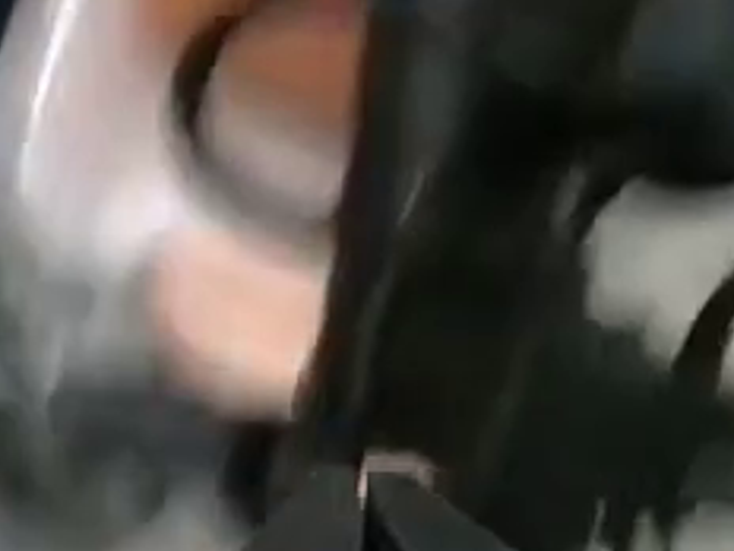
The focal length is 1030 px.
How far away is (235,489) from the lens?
390mm

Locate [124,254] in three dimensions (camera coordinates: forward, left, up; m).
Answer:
(0.473, 0.114, 0.009)

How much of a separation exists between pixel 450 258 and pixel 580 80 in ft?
0.168

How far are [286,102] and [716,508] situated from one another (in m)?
0.364

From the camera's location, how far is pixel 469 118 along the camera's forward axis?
234 mm

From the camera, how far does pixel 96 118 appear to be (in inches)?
20.34

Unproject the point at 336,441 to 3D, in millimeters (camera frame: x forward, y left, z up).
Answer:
(241, 7, -39)

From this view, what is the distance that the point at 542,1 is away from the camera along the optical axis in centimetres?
20.9

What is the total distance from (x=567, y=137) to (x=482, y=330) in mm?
47

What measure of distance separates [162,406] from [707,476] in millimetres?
213

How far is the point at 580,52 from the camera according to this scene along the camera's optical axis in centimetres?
20.1

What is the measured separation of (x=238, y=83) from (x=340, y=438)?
1.169 feet

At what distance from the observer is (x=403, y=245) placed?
0.235 metres

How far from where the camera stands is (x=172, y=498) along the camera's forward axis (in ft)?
1.228

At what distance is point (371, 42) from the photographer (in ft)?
0.837

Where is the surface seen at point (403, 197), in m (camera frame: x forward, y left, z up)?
(0.236, -0.008, 0.017)

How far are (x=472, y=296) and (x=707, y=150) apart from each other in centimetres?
6.2

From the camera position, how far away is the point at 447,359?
23.7 centimetres
